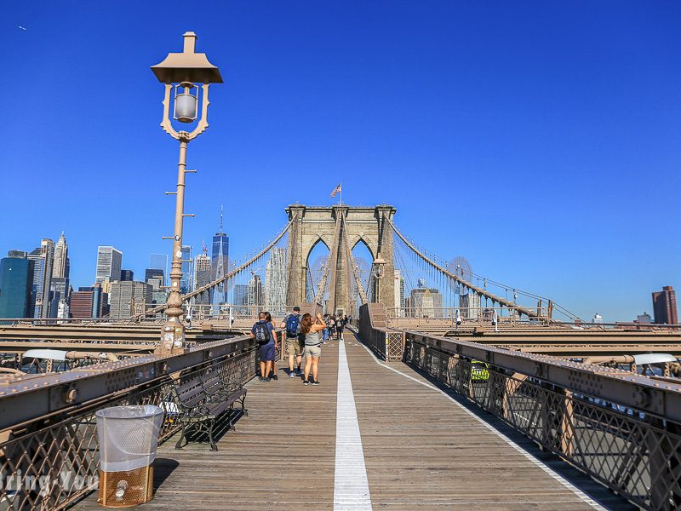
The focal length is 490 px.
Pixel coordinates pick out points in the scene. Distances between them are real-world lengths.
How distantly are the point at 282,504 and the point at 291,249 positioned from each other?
193 ft

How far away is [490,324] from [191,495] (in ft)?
89.6

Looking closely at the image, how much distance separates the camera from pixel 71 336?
498 inches

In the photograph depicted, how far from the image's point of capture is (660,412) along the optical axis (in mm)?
3412

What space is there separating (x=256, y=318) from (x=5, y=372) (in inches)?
1006

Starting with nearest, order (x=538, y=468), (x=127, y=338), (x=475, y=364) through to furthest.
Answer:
(x=538, y=468) → (x=475, y=364) → (x=127, y=338)

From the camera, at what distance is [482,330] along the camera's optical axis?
1755 cm

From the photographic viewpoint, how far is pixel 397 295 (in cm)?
6748

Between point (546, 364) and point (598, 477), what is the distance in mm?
1250

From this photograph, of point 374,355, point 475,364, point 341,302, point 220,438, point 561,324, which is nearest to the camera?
point 220,438

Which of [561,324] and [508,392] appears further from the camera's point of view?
[561,324]

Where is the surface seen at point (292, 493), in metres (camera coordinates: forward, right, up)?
(3.89, -0.38, -1.88)

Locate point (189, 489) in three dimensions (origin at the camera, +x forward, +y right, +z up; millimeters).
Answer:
(3952, -1213, -1878)

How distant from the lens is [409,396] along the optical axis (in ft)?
28.0

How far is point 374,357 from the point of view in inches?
656

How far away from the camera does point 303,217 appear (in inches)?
2542

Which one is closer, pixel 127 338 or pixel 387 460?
pixel 387 460

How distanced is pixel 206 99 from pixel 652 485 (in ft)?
23.7

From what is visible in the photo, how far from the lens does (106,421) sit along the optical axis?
3412mm

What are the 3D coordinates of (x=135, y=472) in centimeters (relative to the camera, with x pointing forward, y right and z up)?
(361, -150, -159)

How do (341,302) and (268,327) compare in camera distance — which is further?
(341,302)

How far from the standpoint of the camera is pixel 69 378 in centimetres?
367

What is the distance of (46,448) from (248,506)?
149 centimetres
